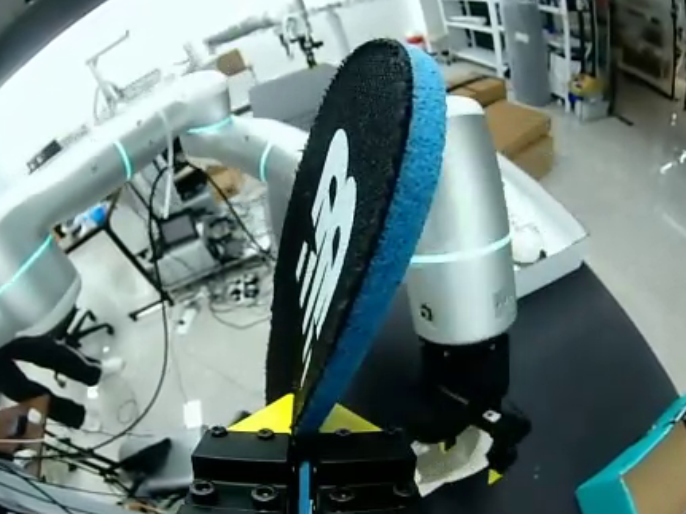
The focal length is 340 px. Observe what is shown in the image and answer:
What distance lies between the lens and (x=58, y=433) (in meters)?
1.403

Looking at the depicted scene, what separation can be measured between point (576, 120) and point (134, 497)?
13.716 ft

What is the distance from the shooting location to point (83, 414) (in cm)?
139.6

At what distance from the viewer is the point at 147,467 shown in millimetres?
904

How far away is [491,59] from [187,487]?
526.5 centimetres

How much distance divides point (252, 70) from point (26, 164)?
366.5 centimetres

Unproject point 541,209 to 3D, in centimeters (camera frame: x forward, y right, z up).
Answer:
(71.6, 48.8, 12.1)

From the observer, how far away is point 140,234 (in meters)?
2.640

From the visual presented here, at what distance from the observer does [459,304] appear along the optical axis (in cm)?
24.1

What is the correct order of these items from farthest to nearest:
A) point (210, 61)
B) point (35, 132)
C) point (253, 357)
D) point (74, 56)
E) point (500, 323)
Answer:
point (35, 132), point (74, 56), point (253, 357), point (210, 61), point (500, 323)

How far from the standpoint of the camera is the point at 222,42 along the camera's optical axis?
114.2 centimetres

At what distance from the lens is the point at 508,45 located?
8.534ft

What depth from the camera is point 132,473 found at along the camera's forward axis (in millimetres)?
867

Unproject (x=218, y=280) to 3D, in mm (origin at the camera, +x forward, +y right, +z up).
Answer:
(2009, -774, -145)

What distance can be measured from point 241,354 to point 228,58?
3.631 metres

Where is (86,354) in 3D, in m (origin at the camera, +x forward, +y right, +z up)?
(1.859, -1.850, -0.692)

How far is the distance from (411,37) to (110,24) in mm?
4170

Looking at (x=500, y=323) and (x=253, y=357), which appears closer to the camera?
(x=500, y=323)

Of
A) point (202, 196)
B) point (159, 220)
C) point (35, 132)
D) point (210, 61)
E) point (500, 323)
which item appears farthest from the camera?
point (35, 132)

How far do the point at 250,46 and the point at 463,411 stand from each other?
4605 millimetres

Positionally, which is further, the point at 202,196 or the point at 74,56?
the point at 74,56

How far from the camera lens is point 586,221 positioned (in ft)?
5.585
